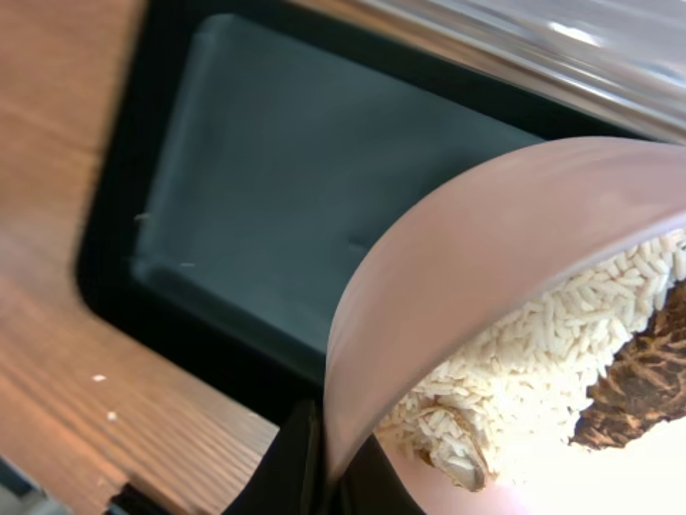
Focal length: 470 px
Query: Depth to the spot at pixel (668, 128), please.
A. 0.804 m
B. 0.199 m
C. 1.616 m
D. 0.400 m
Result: B
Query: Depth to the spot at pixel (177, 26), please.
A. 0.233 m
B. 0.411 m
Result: A
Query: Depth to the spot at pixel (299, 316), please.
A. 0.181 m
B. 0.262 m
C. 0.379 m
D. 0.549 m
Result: B
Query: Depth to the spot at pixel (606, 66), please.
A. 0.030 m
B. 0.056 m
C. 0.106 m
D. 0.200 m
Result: D
